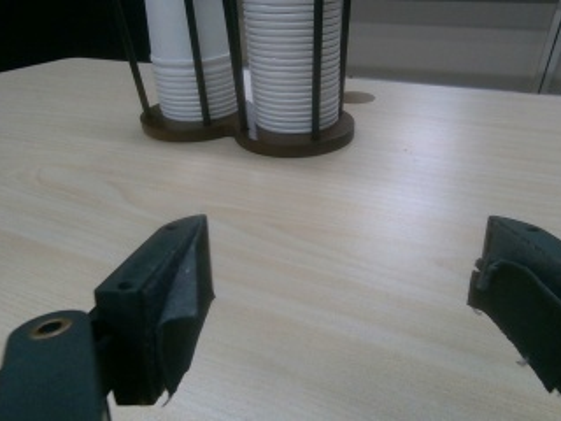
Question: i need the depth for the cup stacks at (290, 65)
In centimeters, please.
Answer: It's roughly 28.7 centimeters from the lens.

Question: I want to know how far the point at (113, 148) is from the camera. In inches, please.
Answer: Roughly 13.7 inches.

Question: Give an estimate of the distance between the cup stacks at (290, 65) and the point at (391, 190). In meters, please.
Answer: Straight line: 0.121 meters.

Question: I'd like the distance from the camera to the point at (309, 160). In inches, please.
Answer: Looks like 11.8 inches.

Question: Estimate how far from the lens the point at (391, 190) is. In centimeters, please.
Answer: About 25.4 centimeters from the camera.

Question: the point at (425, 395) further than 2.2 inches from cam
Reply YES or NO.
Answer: YES

